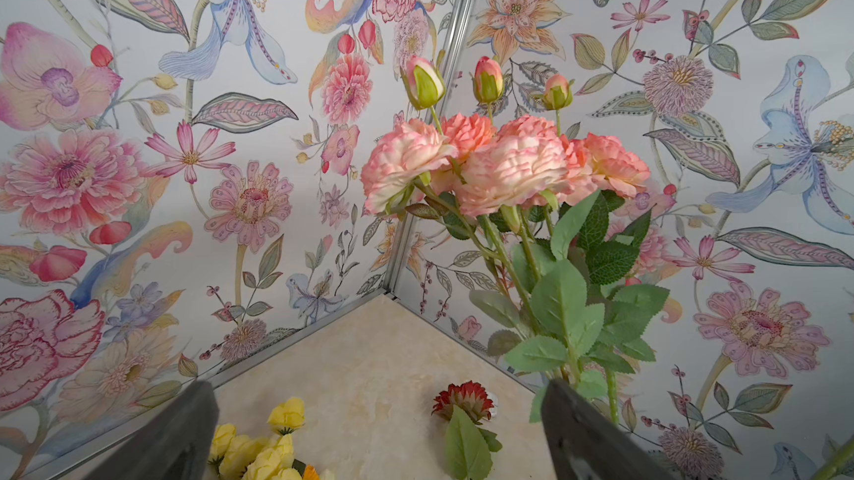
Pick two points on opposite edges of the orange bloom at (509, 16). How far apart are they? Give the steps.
Real size ≈ 17.8 cm
Edges: (477, 15), (560, 18)
Size in the image = √((560 - 477)² + (18 - 15)²) = 83 px
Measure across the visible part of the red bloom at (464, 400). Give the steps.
Real size ≈ 10.4 cm
Edges: (435, 398), (494, 403)
Size in the image = √((494 - 435)² + (403 - 398)²) = 59 px
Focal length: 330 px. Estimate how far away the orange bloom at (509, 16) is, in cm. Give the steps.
Depth = focal length × real size / size in the image = 330 × 17.8 / 83 = 70.8 cm
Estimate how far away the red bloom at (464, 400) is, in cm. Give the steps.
Depth = focal length × real size / size in the image = 330 × 10.4 / 59 = 58.2 cm
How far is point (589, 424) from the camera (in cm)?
7.6
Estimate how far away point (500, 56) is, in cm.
76.5
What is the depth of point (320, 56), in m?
0.53
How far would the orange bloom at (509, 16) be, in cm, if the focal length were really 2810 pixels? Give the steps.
Depth = focal length × real size / size in the image = 2810 × 17.8 / 83 = 602.6 cm
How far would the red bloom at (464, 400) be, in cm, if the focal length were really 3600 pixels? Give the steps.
Depth = focal length × real size / size in the image = 3600 × 10.4 / 59 = 634.6 cm
